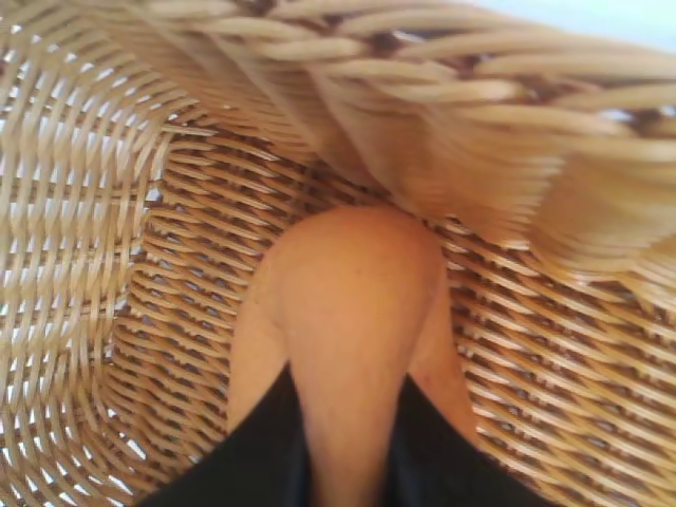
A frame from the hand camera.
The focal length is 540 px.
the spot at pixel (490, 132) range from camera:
3.3 in.
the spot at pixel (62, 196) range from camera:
6.7 in.
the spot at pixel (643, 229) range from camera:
3.8 in.
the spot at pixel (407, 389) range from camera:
3.8 in.
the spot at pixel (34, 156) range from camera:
6.2 in.
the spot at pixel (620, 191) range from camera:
3.3 in.
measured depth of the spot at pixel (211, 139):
7.0 in.
